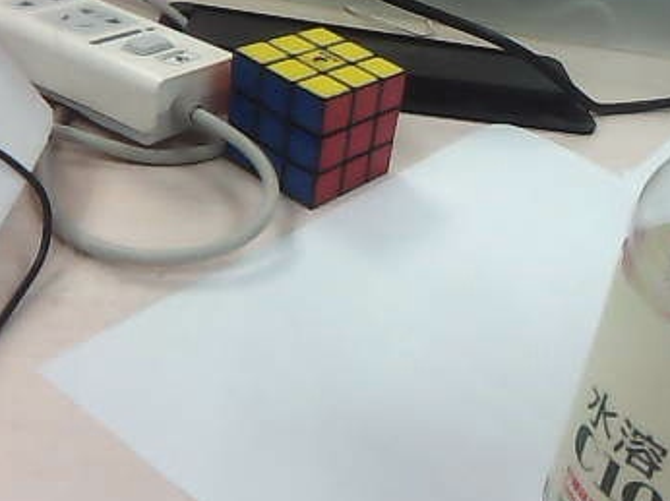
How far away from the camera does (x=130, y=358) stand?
319mm

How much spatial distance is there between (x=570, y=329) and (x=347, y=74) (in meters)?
0.150

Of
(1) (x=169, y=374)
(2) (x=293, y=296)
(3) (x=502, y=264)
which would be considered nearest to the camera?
(1) (x=169, y=374)

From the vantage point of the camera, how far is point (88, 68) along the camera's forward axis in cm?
41.0

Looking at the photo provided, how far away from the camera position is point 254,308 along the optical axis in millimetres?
347

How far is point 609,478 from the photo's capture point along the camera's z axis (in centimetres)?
22.5

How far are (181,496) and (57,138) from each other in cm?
20.1

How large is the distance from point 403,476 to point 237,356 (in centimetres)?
7.6

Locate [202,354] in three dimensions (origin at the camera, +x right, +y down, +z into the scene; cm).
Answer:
(-4.6, 3.7, 32.5)

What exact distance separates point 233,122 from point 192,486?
7.56 inches

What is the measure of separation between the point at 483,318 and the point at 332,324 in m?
0.063

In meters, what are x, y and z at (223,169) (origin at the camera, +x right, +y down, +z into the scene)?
(-0.052, -0.039, 0.426)

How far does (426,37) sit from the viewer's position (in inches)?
23.27

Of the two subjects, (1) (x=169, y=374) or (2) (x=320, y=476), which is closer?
(2) (x=320, y=476)

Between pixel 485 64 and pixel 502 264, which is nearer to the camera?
pixel 502 264

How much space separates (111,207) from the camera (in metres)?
0.390

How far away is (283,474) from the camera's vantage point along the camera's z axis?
28.6cm

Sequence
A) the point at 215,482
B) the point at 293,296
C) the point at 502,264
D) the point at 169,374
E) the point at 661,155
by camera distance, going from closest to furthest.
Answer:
the point at 215,482, the point at 169,374, the point at 293,296, the point at 502,264, the point at 661,155

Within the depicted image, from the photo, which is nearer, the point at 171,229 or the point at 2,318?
the point at 2,318

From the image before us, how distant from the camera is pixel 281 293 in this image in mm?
357

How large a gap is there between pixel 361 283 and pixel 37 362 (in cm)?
12.3

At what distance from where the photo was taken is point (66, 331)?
0.327 metres

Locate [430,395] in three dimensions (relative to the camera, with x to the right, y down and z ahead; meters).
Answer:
(0.035, 0.052, 0.319)
